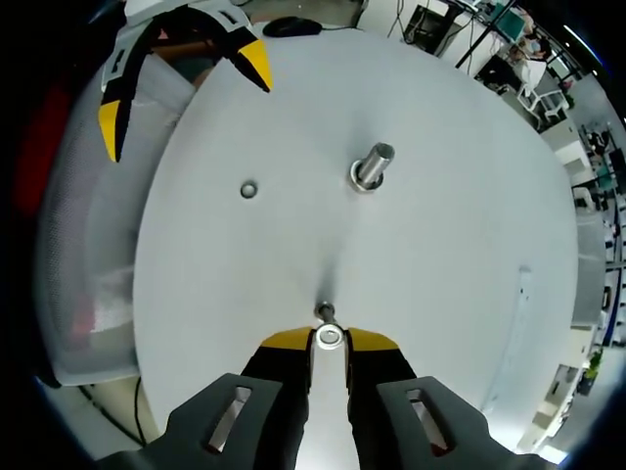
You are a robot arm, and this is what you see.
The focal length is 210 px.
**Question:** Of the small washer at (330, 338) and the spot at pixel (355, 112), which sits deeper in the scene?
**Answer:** The spot at pixel (355, 112).

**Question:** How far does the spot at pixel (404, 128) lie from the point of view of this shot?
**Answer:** Approx. 0.231 m.

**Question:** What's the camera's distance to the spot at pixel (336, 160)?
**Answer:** Approx. 0.215 m.

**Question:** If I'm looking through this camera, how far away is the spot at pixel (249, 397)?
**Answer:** Approx. 0.051 m.

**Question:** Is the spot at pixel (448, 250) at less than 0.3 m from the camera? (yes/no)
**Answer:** Yes.

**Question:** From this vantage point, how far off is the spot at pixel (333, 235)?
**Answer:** Approx. 0.204 m.

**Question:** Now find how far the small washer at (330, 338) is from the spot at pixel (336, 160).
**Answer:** Approx. 0.177 m.

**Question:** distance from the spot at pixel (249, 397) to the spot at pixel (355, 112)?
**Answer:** Approx. 0.284 m.

